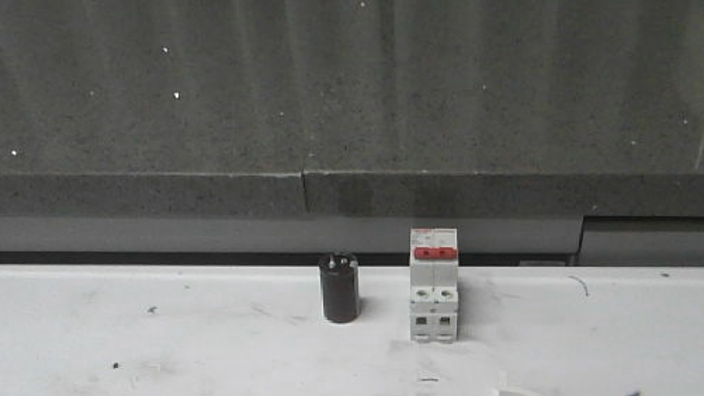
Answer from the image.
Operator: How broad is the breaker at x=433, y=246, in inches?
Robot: 1.3 inches
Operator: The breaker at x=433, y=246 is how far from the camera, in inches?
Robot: 19.8 inches
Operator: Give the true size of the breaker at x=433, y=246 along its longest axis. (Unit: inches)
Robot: 3.3 inches
